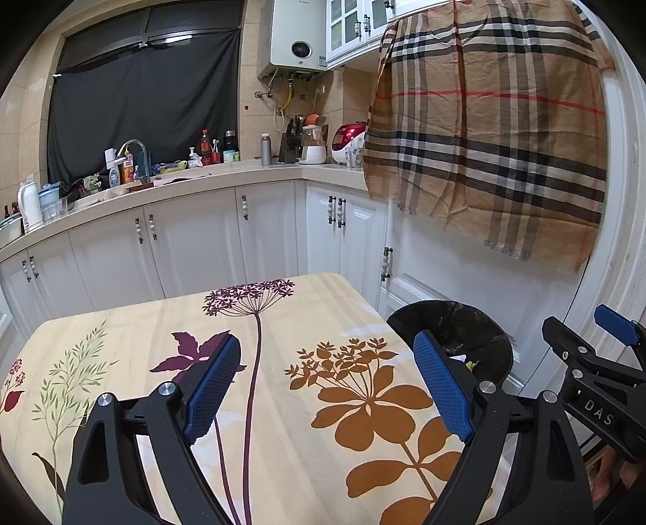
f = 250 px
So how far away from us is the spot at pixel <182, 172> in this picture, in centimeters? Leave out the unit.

125.9

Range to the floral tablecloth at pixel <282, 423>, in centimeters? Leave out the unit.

20.9

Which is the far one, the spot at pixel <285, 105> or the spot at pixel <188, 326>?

spot at pixel <285, 105>

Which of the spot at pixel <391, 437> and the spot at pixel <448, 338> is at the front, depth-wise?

spot at pixel <391, 437>

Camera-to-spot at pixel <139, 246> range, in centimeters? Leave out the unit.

86.4

